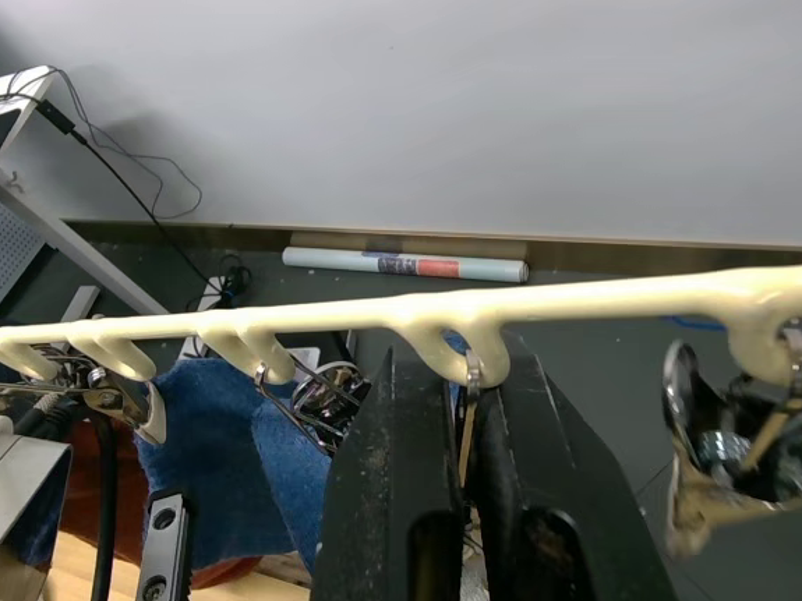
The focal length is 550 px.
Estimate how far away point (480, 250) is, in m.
1.228
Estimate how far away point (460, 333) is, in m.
0.072
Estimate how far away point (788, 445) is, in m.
0.109
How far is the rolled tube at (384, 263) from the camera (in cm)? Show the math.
Real span ≈ 59.6 cm
Edge pixels: (282, 258), (527, 272)
Span in the image = √((527 - 282)² + (272 - 258)²) = 245 px
Depth = focal length × real span / span in the image = 550 × 59.6 / 245 = 133.8 cm
